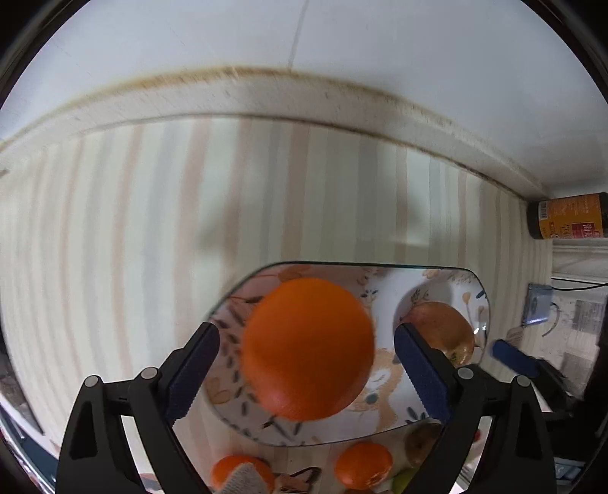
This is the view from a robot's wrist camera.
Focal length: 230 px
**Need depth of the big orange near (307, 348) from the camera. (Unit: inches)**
4.0

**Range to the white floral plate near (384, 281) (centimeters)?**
16.9

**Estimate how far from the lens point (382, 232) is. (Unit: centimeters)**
18.7

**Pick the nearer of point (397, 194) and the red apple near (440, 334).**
red apple near (440, 334)

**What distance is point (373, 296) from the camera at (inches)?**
6.9

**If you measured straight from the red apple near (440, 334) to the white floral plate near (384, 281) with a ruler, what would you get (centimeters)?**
6.0

